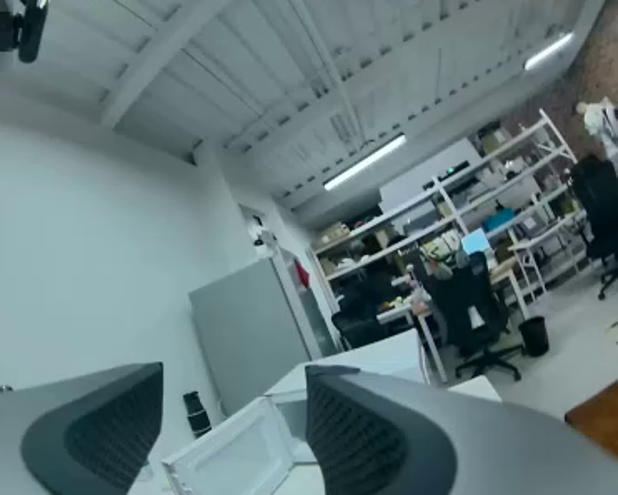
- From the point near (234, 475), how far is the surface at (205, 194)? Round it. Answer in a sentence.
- A straight line from the point near (234, 475) to the surface at (205, 194) would be 2.0m long.
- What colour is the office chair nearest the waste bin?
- Black
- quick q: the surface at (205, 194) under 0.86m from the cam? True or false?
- False
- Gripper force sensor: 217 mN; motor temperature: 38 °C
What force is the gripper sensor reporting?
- The gripper force sensor reports 217 mN.
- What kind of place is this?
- An office or workshop
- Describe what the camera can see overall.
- The view is tilted and shows a bright room with white walls, a white beamed ceiling and long strip lights. White shelves filled with assorted items stand behind desks and black office chairs. Two gripper fingers with dark textured pads are at the bottom, near an open white box-like object.
